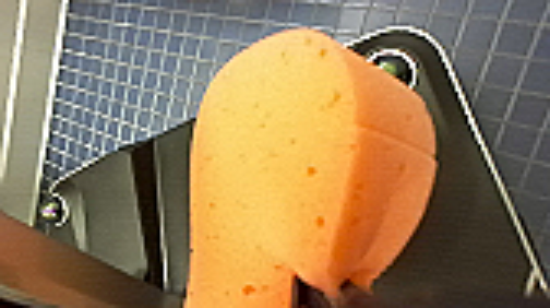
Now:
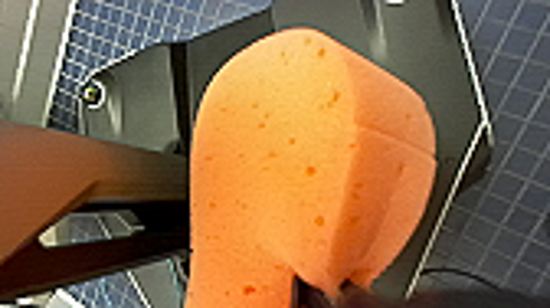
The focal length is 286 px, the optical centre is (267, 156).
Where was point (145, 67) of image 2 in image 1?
[107, 177]
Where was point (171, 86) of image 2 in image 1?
[135, 201]
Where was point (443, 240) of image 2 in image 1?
out of view
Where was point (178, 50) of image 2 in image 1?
[142, 154]
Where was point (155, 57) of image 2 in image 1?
[116, 166]
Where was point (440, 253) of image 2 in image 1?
out of view
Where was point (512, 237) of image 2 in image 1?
out of view
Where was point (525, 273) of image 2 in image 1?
out of view
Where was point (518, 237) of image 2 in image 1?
out of view
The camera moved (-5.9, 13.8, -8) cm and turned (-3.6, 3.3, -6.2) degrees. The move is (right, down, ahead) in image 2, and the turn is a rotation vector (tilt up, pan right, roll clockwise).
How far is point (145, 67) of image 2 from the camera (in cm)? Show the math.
Match in image 1: (107, 177)
Lens distortion: small
Without the rotation = (107, 177) rotated by (3.6, -3.3, 6.2) degrees = (84, 141)
Parallax in y = 141 - 67 = 74 px
Pixels from centre = 141 - 156 = -15 px
Depth = (focal length · move down - pixels from centre · move ahead) / parallax = (286 · 13.8 - (-15) · (-8)) / 74 = (3946.8 - 120) / 74 = 3826.8 / 74 = 51.7 cm
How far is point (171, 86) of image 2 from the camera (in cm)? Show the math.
Match in image 1: (135, 201)
Lens distortion: small
Without the rotation = (135, 201) rotated by (3.6, -3.3, 6.2) degrees = (112, 168)
Parallax in y = 168 - 86 = 82 px
Pixels from centre = 168 - 156 = 12 px
Depth = (focal length · move down - pixels from centre · move ahead) / parallax = (286 · 13.8 - 12 · (-8)) / 82 = (3946.8 - (-96)) / 82 = 4042.8 / 82 = 49.3 cm
